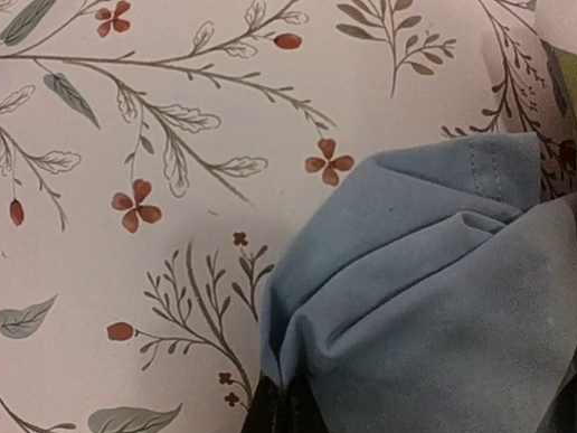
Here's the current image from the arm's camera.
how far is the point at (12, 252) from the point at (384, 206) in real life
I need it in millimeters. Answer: About 111 mm.
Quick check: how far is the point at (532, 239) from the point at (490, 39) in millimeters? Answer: Around 68 mm.
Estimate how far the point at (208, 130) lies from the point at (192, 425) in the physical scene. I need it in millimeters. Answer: Around 84 mm.
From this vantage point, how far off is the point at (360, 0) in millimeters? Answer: I'd say 106 mm.
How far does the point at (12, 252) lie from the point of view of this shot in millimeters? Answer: The depth is 96 mm.
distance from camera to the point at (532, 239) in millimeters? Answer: Its depth is about 89 mm.
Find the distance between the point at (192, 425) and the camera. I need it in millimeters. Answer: Looks like 96 mm.
